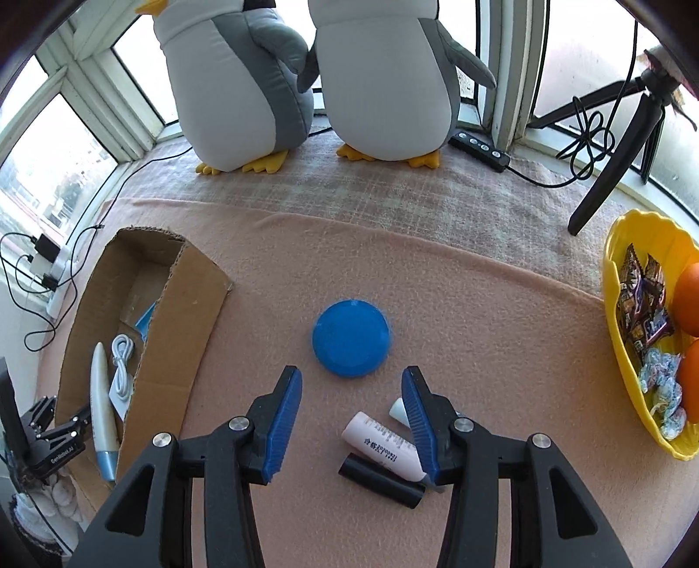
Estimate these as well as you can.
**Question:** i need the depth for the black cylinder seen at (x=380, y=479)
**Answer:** The camera is 12.9 cm from the black cylinder seen at (x=380, y=479).

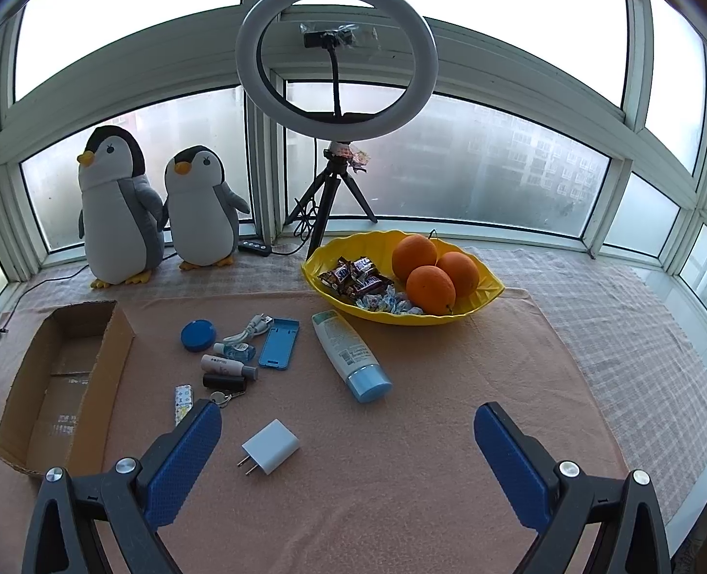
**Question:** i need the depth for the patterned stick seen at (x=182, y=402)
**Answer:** The camera is 27.8 cm from the patterned stick seen at (x=182, y=402).

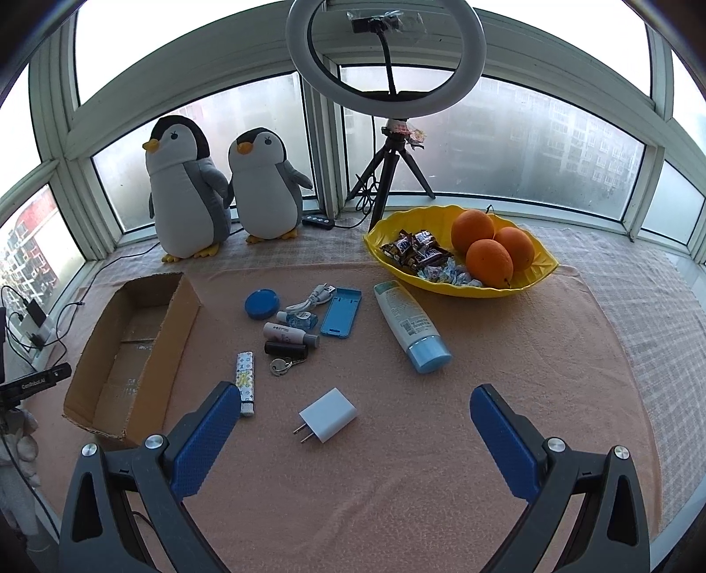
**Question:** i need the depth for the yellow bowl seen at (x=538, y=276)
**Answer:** The camera is 34.0 cm from the yellow bowl seen at (x=538, y=276).

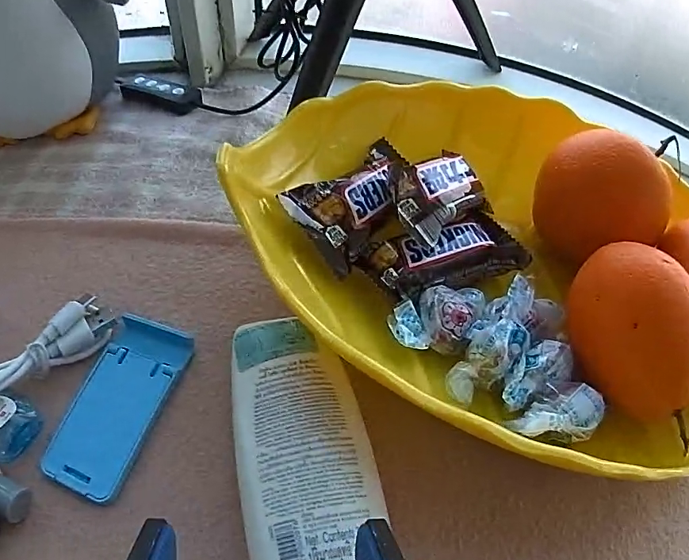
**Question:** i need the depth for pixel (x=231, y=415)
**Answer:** The camera is 18.1 cm from pixel (x=231, y=415).

